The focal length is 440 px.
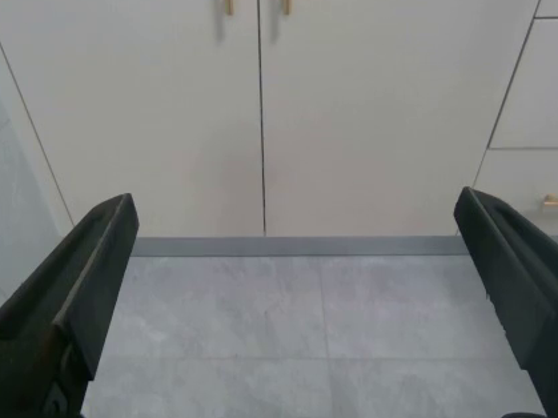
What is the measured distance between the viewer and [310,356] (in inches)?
33.04

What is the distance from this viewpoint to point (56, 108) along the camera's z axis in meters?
0.74

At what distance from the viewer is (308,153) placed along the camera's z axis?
2.683 feet

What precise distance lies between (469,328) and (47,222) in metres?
0.90

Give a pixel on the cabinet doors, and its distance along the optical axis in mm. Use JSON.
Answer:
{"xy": [255, 100], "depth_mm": 745}

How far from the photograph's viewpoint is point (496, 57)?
27.89 inches

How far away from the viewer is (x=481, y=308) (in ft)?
3.09

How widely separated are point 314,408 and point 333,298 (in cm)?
25.9

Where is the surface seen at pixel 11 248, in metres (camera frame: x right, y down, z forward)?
(-0.473, 0.069, 0.738)

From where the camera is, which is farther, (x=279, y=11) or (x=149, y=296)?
(x=149, y=296)

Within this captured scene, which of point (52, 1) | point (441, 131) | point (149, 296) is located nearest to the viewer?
point (52, 1)

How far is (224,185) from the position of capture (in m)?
0.86

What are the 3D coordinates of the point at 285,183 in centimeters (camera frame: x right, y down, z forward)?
(1.3, -5.2, 86.3)

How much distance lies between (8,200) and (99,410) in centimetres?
40.5

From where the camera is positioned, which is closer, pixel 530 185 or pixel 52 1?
pixel 52 1

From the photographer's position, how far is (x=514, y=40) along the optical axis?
691mm

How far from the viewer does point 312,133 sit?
2.594 ft

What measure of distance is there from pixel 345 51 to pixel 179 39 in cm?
26.3
